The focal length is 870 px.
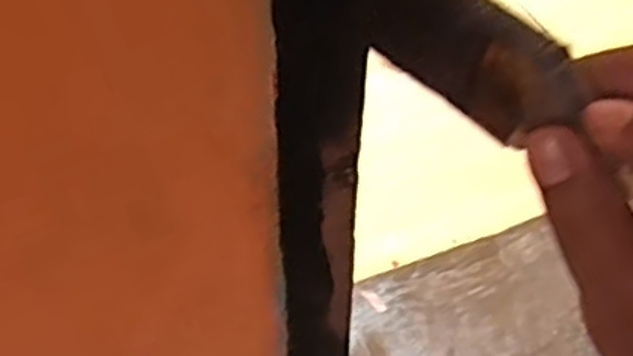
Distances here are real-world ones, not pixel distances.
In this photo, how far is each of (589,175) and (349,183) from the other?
0.182 metres

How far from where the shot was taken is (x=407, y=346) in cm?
67.9

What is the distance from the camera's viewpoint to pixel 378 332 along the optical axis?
2.253 ft

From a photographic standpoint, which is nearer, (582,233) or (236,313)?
(582,233)

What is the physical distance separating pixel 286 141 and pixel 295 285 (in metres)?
0.117

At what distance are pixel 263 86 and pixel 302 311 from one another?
0.180m

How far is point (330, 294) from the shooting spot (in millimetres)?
488

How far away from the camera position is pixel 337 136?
39.2cm

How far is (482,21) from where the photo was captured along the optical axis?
0.265m

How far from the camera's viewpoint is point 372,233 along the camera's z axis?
787 mm

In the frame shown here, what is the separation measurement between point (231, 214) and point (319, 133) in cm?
5.7

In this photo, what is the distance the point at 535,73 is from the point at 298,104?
125 mm

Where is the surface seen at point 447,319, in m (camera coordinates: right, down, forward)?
(0.101, 0.110, 0.684)

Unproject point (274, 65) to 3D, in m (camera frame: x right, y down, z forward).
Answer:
(-0.017, -0.044, 0.340)

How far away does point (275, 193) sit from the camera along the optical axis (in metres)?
0.400

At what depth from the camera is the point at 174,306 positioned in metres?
0.431

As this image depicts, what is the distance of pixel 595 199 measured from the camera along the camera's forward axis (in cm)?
25.1

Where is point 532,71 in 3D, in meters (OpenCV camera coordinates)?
(0.062, -0.031, 0.259)

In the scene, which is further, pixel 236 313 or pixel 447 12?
pixel 236 313

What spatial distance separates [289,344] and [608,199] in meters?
0.289
